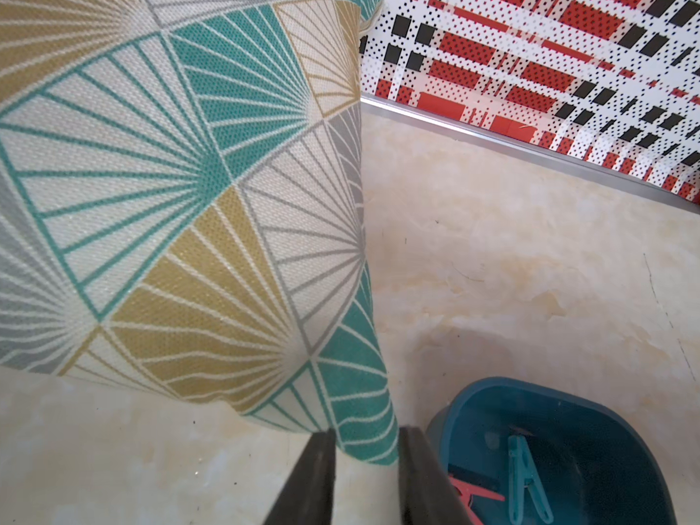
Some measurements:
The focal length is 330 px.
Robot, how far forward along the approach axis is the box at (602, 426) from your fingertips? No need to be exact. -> About 11 cm
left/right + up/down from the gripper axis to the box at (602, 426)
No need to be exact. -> Right by 18 cm; down by 13 cm
